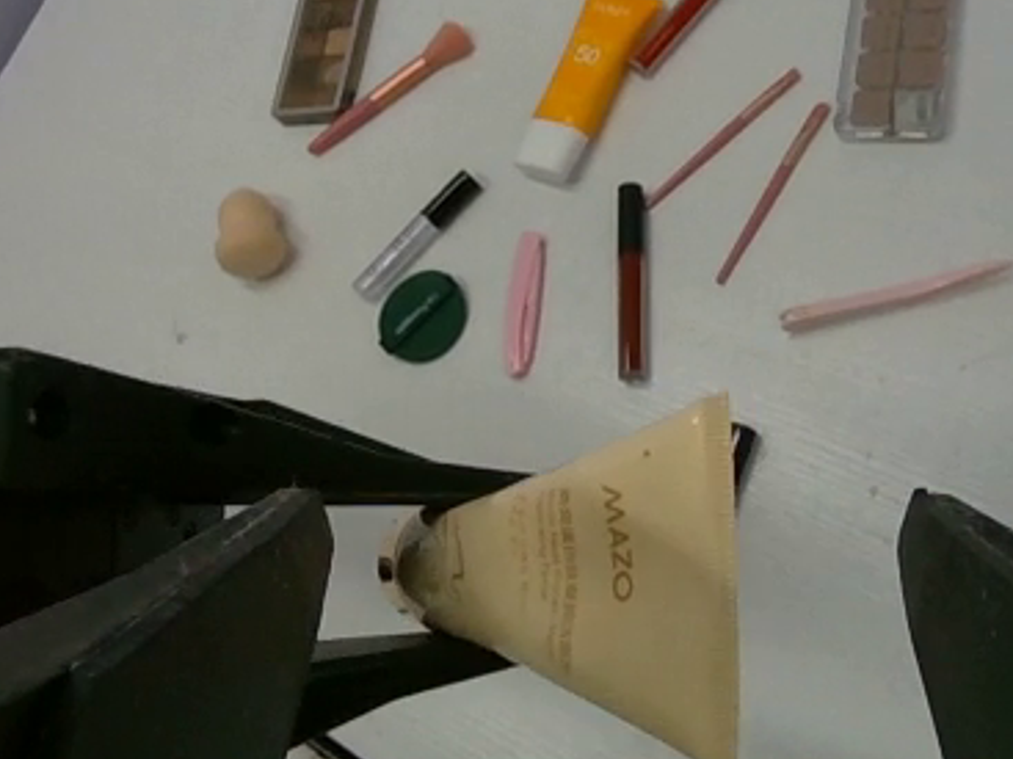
What's the grasp width for the sponge at pixel column 249, row 233?
1: 0.021m
2: 0.041m

2

Roughly how far is the pink brush at pixel column 393, row 86 from the sponge at pixel column 249, row 233 in the actual scene?
1: 0.228m
2: 0.119m

2

What is the true 3D distance from the green disc at pixel column 420, row 318 to the orange tube at pixel column 586, row 75?
1: 0.341m
2: 0.156m

2

